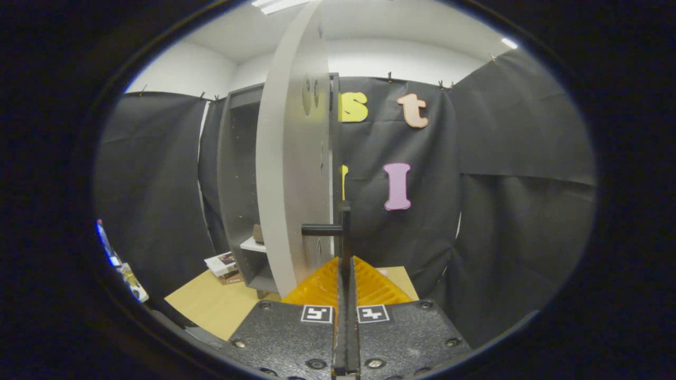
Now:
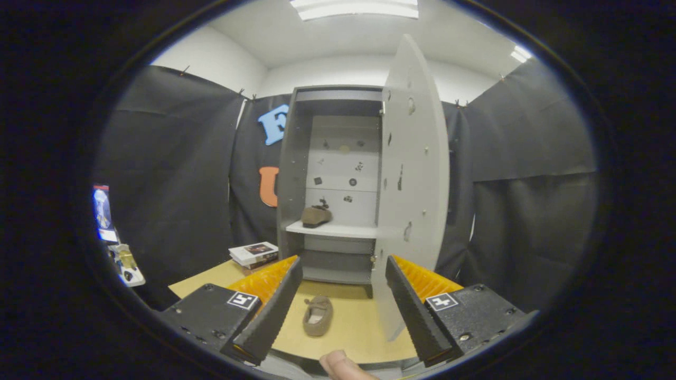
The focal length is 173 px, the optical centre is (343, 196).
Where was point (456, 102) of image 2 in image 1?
[440, 83]
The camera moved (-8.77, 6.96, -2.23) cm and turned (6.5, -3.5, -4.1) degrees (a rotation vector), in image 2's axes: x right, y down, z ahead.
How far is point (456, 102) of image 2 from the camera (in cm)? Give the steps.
Same point in image 1: (440, 83)
Lens distortion: too large to triangulate
Estimated depth ≈ 93.3 cm
